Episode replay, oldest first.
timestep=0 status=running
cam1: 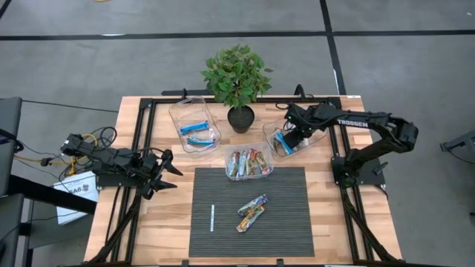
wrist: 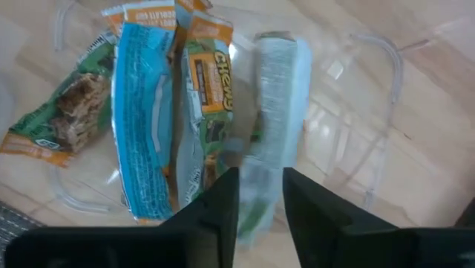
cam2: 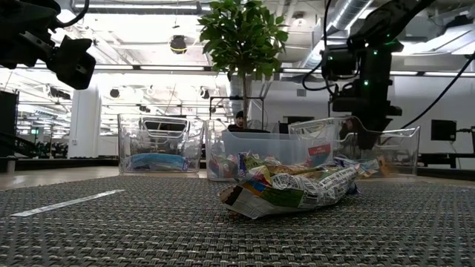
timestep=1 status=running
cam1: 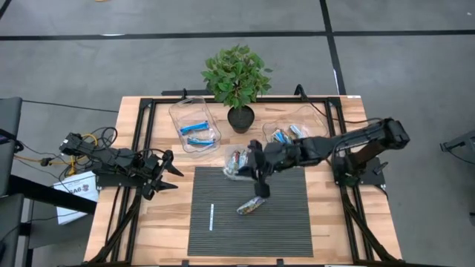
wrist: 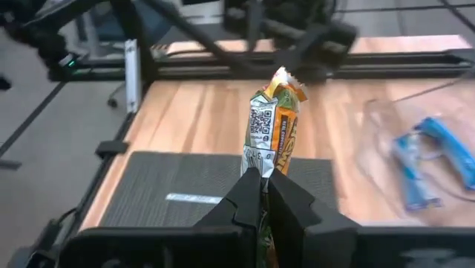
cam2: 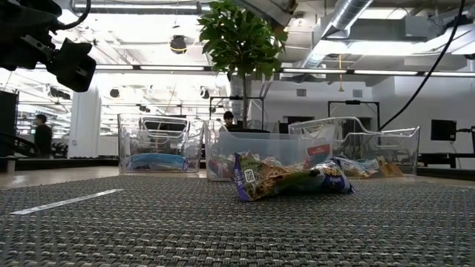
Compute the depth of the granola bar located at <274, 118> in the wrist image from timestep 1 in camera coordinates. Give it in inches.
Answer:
4.3 inches
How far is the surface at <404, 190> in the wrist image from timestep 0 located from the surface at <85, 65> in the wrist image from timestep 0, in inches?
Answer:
9.2 inches
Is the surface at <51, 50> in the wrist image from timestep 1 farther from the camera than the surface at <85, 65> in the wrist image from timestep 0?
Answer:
Yes
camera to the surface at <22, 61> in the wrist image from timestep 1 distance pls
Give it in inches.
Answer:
97.6 inches
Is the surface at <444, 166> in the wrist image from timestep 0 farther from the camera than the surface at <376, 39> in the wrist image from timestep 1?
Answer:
No
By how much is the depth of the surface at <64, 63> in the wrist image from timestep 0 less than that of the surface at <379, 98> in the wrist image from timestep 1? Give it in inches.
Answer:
13.6 inches
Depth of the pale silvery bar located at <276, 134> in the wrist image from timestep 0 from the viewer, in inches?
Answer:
5.7 inches
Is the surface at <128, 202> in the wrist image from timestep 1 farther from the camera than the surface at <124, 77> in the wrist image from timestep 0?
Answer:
Yes
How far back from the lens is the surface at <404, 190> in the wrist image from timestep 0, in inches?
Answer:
7.2 inches
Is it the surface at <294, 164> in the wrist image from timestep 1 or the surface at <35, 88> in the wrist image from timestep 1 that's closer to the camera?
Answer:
The surface at <294, 164> in the wrist image from timestep 1
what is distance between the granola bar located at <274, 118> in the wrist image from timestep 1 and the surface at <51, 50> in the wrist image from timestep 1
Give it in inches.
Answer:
27.3 inches
